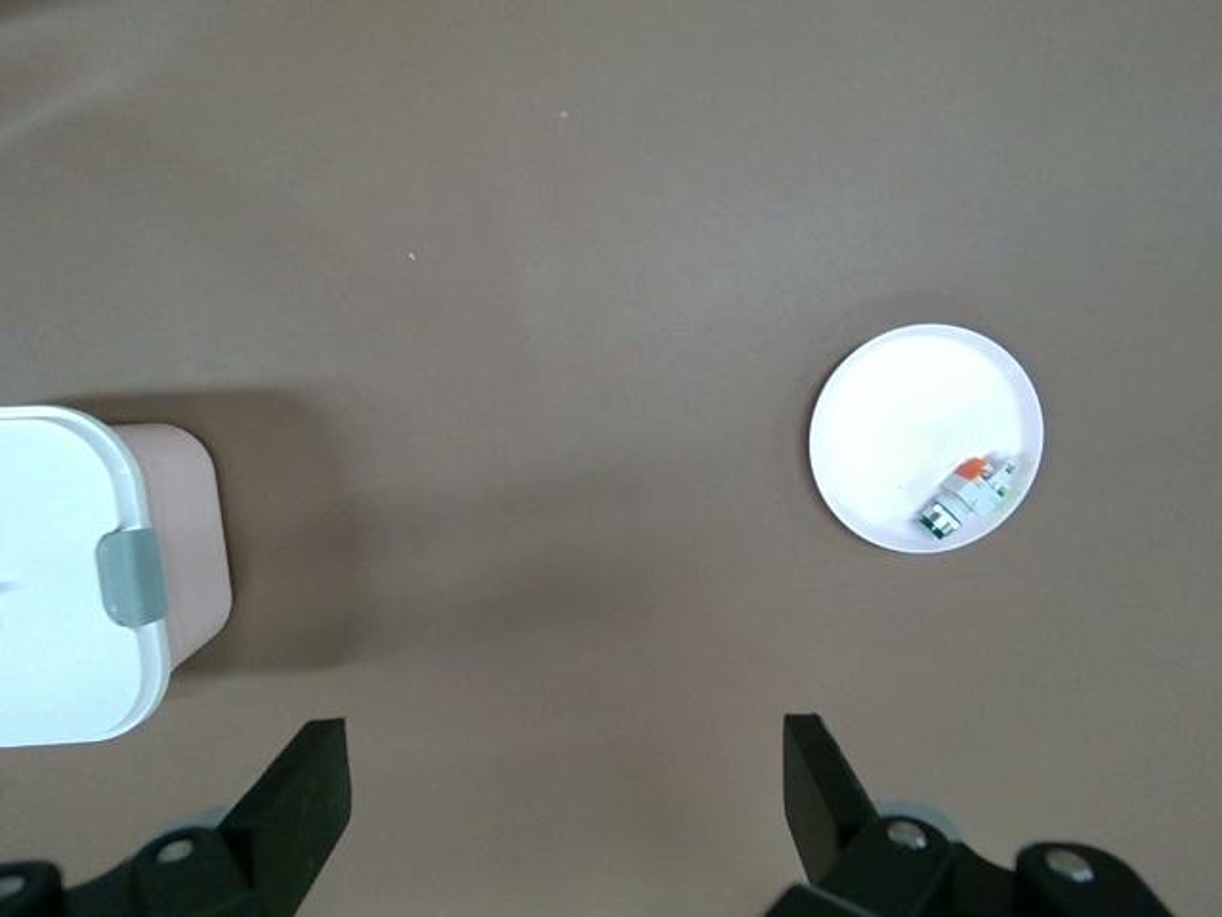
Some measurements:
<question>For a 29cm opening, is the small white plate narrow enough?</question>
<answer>Yes.</answer>
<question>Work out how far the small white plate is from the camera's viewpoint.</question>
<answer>The small white plate appears at a camera distance of 59.8cm.</answer>
